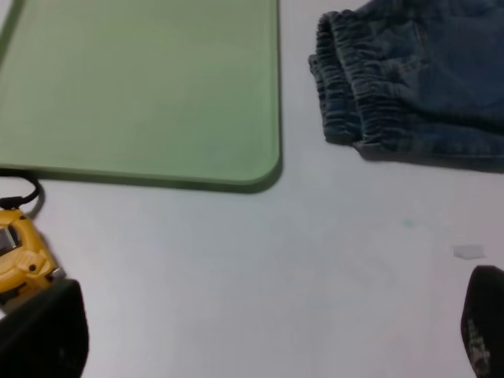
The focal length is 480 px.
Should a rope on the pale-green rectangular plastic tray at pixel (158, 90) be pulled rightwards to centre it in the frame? yes
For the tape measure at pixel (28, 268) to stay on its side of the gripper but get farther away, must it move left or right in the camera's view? left
